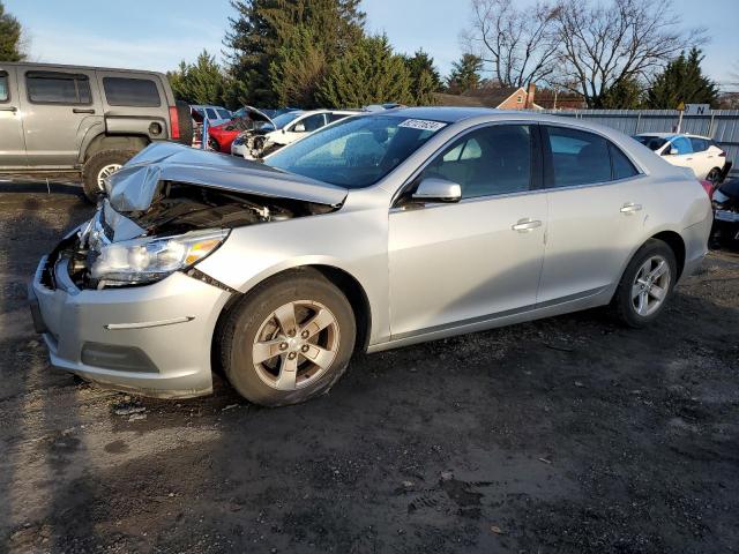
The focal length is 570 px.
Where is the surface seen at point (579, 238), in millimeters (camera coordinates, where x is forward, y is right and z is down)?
(3916, 1449, -268)

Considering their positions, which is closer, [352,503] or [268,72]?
[352,503]

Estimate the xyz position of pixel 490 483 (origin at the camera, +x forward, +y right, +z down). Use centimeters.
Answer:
(259, 55, 94)

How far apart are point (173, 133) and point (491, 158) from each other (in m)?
6.94

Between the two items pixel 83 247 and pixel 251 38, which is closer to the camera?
pixel 83 247

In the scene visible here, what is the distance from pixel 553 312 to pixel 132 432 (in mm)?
2826

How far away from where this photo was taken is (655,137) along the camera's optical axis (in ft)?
50.3

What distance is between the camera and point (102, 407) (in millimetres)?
3076

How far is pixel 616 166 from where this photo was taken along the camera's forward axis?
4.23 metres

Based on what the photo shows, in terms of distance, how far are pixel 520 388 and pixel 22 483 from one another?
266cm

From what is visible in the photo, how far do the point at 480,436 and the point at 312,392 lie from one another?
0.94 metres

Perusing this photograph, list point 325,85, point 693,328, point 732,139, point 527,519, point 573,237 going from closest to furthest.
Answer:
point 527,519 < point 573,237 < point 693,328 < point 732,139 < point 325,85

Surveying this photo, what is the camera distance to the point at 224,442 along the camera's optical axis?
280cm

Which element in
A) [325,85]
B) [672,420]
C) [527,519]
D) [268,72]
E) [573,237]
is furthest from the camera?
[268,72]

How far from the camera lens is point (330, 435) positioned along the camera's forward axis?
9.52 feet

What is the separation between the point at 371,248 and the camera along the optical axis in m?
3.10

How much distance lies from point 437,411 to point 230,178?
1.70 meters

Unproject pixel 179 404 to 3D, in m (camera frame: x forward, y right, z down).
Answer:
(3.15, -1.06, 0.71)

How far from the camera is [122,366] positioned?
108 inches

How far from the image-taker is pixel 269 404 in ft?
9.97

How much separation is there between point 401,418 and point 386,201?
120 centimetres

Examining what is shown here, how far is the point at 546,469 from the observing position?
2717 millimetres

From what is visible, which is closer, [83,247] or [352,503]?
[352,503]
